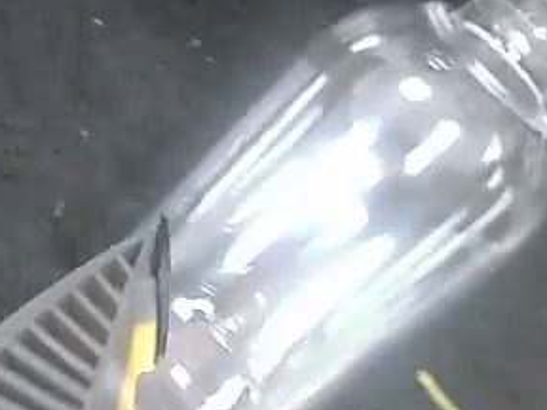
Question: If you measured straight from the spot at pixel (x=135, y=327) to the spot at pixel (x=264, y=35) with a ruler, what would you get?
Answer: 6.1 cm.

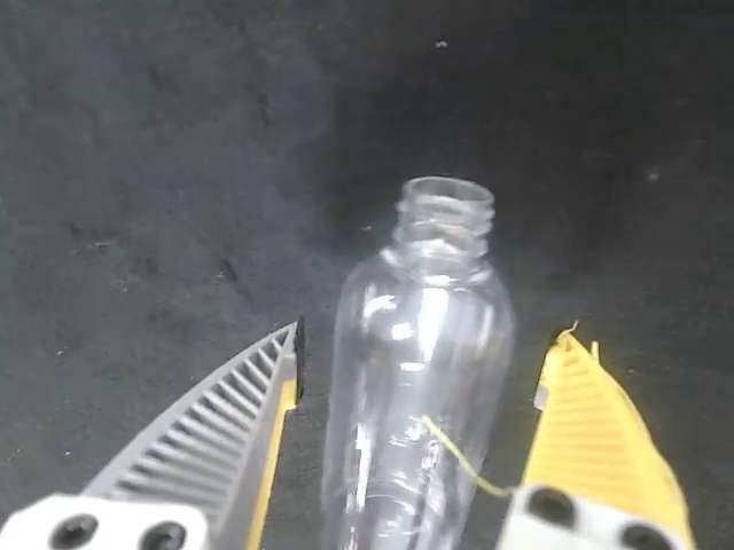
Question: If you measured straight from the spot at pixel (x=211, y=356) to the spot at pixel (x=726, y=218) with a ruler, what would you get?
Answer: 14.9 cm.

